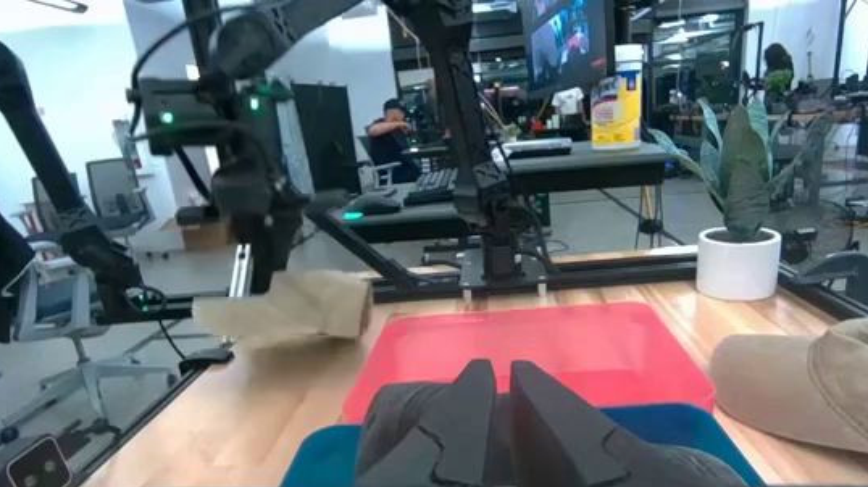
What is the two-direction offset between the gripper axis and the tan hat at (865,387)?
You'd move 27.3 cm right and 13.2 cm down.
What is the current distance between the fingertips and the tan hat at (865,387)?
My estimate: 37.3 cm.
